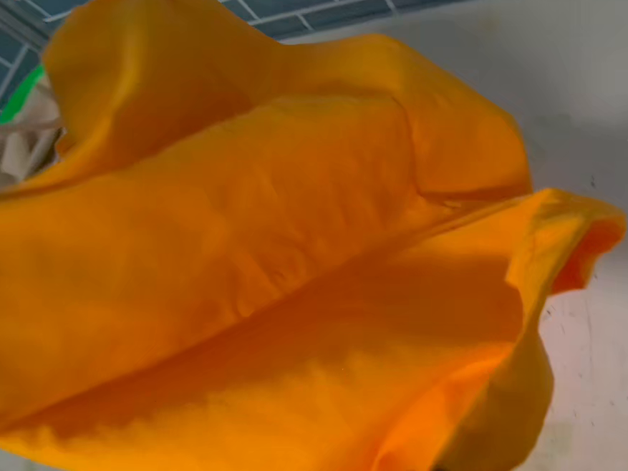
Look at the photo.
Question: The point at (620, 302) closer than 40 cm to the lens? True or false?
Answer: True

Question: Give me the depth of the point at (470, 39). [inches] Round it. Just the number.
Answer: 18

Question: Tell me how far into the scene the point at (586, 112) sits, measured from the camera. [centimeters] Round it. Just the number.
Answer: 36

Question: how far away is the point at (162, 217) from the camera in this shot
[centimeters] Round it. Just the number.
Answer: 16

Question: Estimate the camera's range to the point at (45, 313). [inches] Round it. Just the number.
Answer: 6

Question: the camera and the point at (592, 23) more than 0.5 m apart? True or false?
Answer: False

